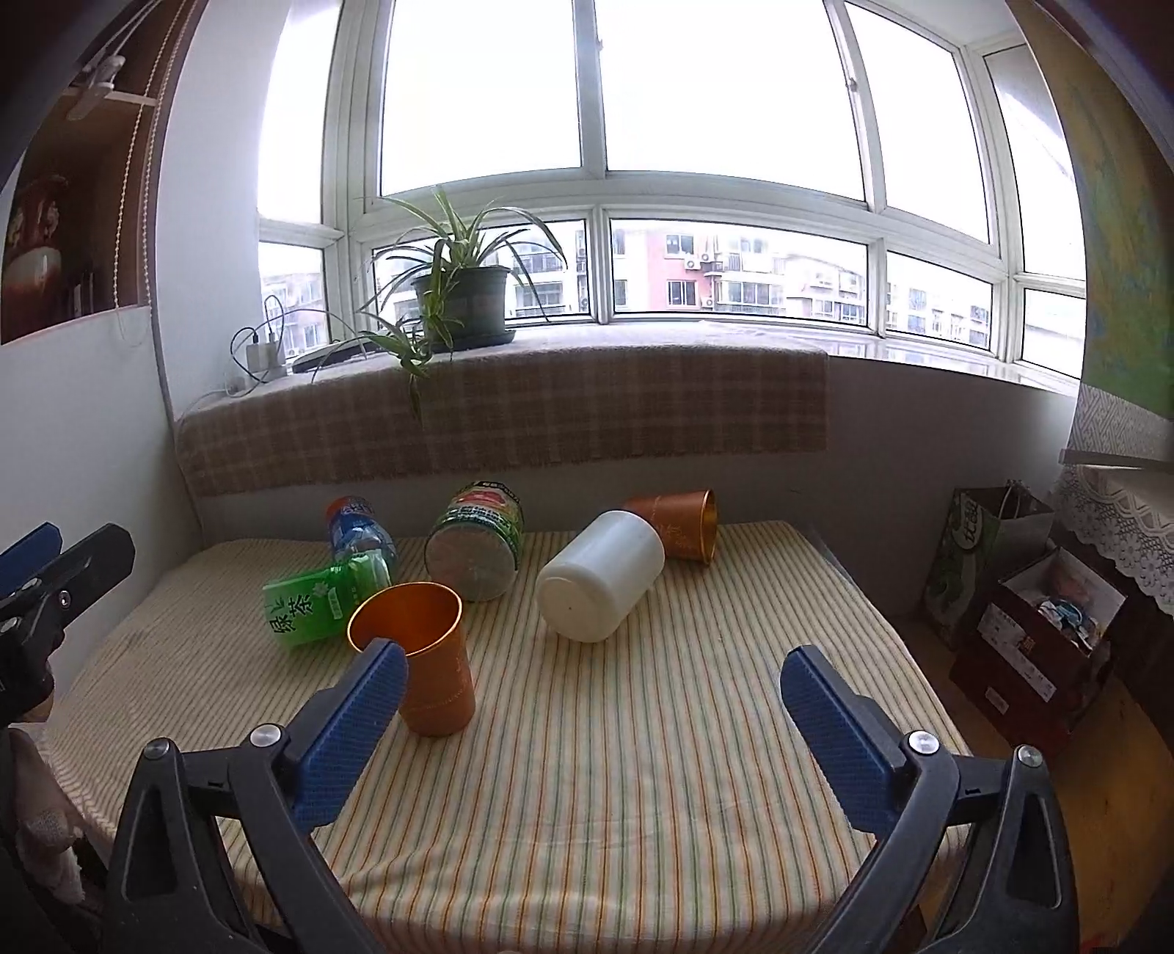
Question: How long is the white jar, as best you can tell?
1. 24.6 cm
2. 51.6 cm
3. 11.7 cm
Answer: 3

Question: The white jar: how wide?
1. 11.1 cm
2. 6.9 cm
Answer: 2

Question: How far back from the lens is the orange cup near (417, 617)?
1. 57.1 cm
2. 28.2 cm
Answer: 2

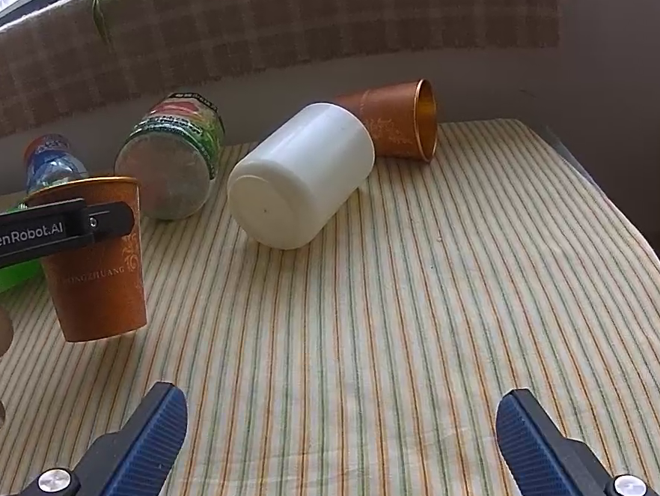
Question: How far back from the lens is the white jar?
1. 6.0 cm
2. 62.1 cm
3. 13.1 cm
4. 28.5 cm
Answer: 4

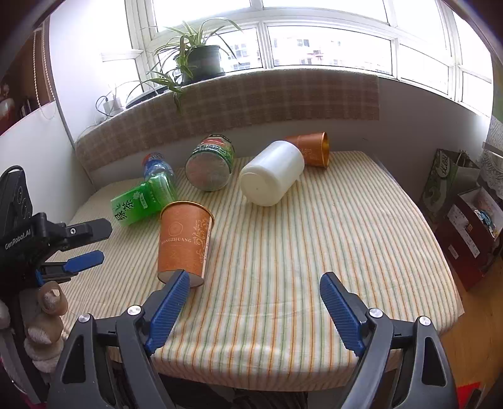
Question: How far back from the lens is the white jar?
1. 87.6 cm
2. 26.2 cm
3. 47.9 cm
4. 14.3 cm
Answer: 2

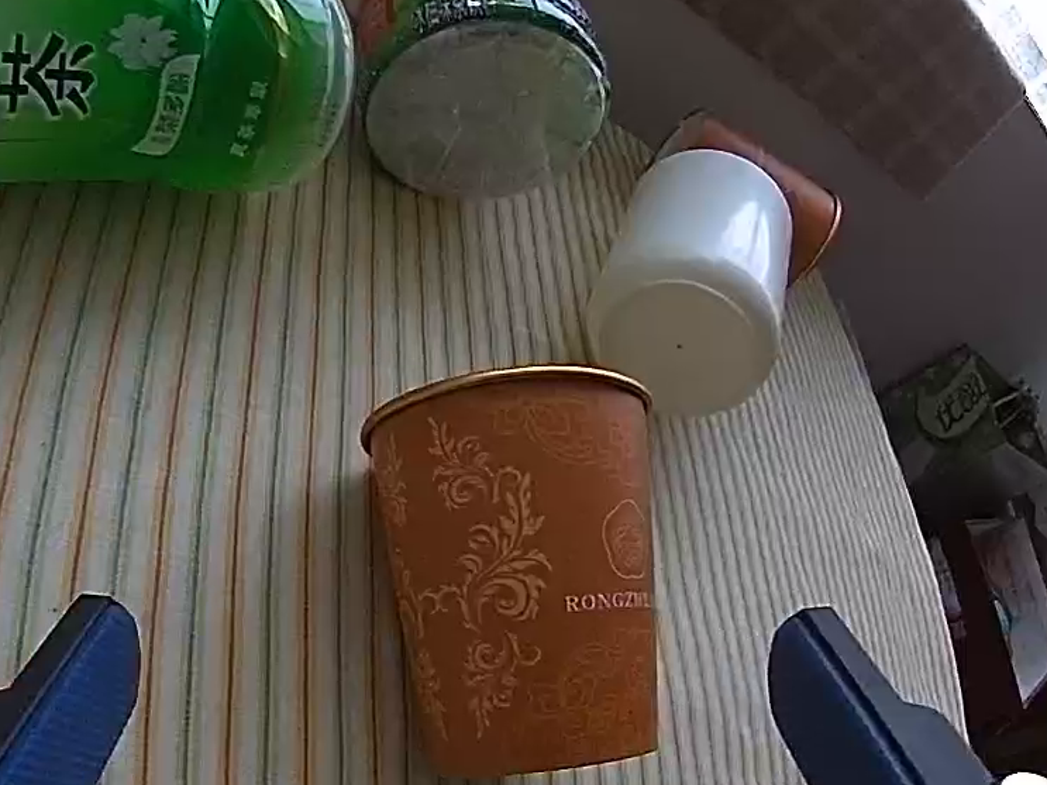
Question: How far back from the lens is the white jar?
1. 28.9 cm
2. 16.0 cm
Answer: 1

